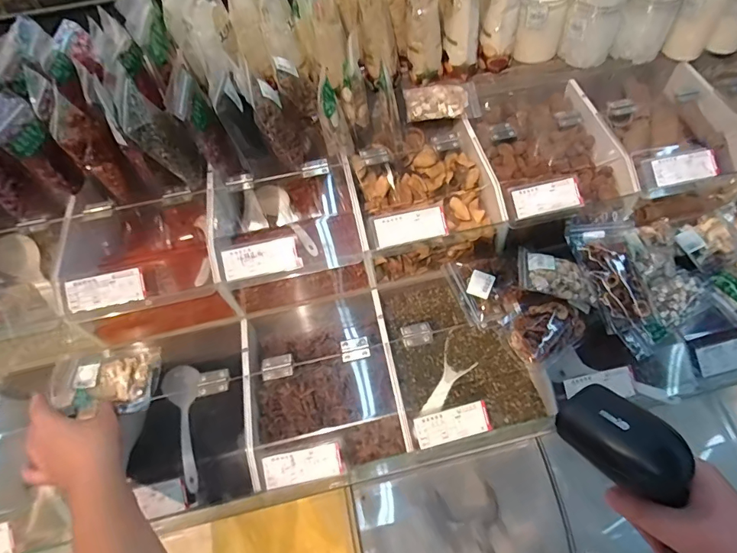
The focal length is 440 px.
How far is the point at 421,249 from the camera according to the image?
24.77 inches

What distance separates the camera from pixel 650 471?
1.049 feet

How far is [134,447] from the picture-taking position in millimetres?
684

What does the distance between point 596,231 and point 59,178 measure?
0.747 meters

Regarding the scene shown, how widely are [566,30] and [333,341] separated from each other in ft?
2.016

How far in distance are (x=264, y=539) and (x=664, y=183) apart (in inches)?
37.42

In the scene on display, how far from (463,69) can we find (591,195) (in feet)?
0.960

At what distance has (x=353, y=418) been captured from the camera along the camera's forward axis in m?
0.610

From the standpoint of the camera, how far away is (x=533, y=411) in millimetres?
587

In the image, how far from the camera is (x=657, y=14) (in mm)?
650

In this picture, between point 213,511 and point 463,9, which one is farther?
point 463,9

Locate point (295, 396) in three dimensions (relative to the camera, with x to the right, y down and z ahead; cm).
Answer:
(-9.8, 16.7, 62.2)

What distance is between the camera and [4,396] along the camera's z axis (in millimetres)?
702

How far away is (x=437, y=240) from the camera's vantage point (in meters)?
0.613

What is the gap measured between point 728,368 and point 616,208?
264mm

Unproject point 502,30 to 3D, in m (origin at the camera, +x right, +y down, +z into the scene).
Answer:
(0.210, -0.382, 0.670)

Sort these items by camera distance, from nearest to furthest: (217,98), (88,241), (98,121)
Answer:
(217,98) → (98,121) → (88,241)

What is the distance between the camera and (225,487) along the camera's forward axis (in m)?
0.568

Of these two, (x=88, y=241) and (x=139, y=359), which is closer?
(x=139, y=359)

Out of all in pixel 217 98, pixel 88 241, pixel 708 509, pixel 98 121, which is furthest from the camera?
pixel 88 241

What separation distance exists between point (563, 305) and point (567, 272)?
0.149 feet

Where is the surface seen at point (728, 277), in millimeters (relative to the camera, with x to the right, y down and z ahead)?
(512, 2, 588)

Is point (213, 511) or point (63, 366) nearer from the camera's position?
point (213, 511)
